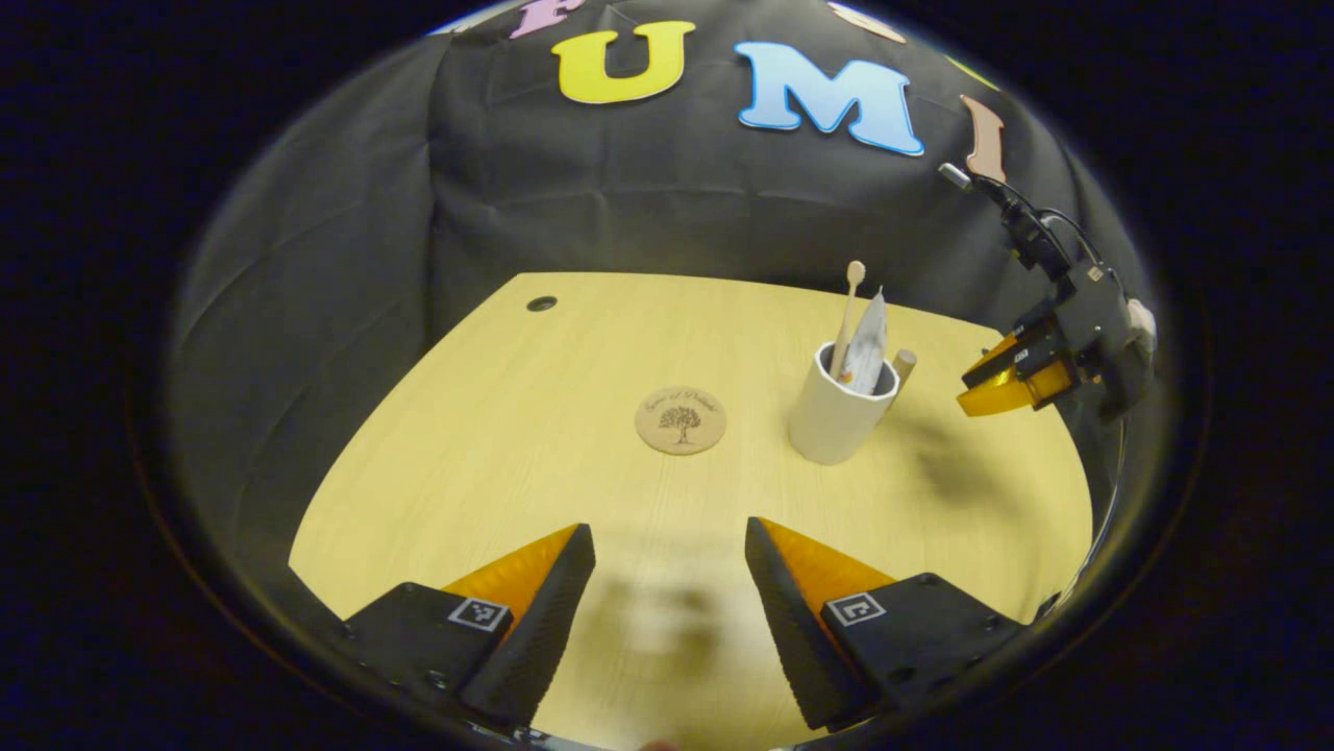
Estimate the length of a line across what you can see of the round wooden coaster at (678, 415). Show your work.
Real size ≈ 12.4 cm
Edges: (635, 420), (725, 420)
Apparent size = 725 - 635 = 90 px
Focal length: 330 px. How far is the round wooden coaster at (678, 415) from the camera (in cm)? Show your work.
Distance from the camera = focal length * real size / apparent size = 330 * 12.4 / 90 = 45.5 cm
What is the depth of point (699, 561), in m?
0.300
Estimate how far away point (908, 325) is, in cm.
60.9
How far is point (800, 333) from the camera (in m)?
0.586
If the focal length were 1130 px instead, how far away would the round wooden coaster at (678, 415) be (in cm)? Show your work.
Distance from the camera = focal length * real size / apparent size = 1130 * 12.4 / 90 = 155.7 cm
